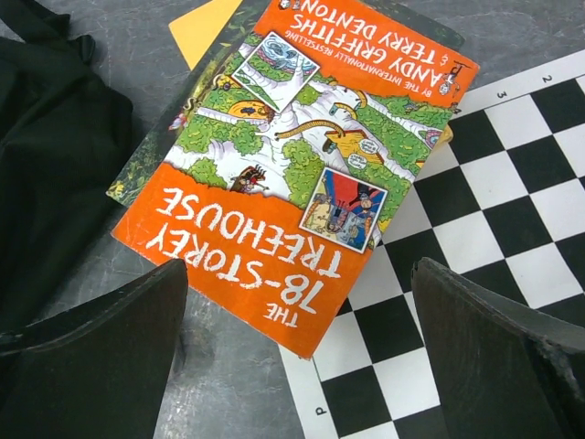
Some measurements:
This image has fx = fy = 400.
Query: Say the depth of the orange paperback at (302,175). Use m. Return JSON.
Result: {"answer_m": 0.225}
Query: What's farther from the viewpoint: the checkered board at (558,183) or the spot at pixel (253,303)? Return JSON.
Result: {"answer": "checkered board at (558,183)"}
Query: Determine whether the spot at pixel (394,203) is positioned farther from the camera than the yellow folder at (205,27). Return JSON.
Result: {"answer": false}
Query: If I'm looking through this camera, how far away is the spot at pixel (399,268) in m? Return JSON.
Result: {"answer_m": 0.277}
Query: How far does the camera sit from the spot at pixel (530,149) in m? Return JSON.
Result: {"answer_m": 0.286}
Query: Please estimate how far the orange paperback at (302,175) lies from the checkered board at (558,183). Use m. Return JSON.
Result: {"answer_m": 0.193}
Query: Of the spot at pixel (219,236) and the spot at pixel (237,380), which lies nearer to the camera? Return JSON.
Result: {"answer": "spot at pixel (219,236)"}
